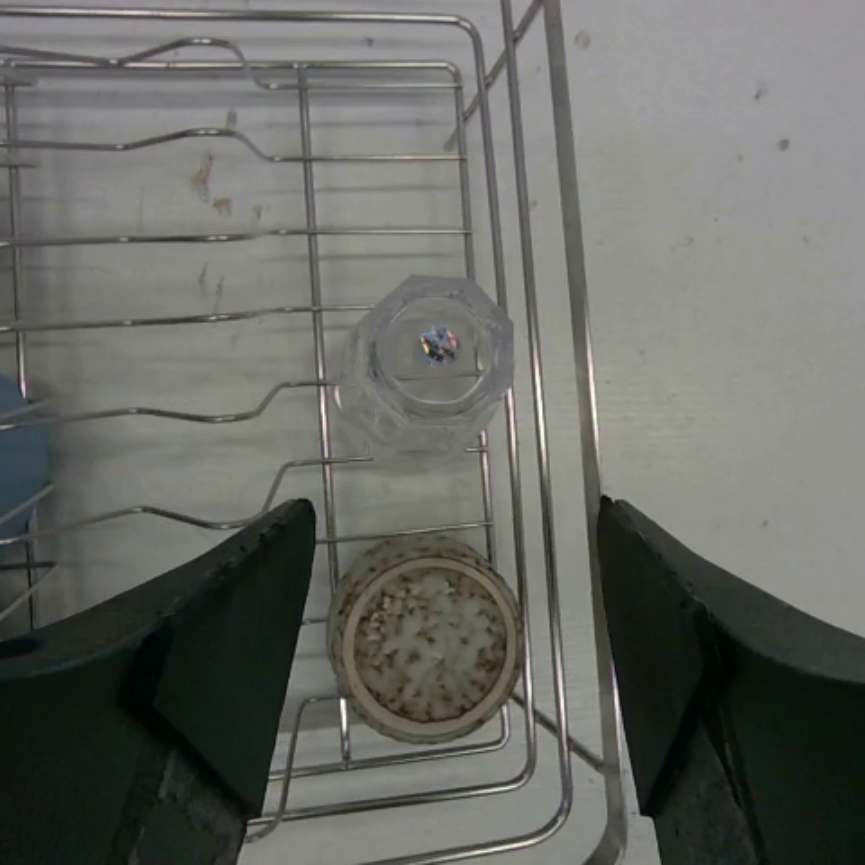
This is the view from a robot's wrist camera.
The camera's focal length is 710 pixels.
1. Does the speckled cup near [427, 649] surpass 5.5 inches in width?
No.
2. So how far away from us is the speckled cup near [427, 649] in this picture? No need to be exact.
Measured from the camera, the speckled cup near [427, 649] is 23 centimeters away.
